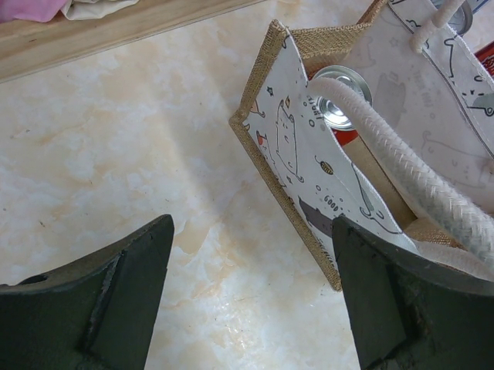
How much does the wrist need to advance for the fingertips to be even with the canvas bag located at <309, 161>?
About 7.4 centimetres along the axis.
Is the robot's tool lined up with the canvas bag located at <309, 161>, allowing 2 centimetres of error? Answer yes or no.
No.
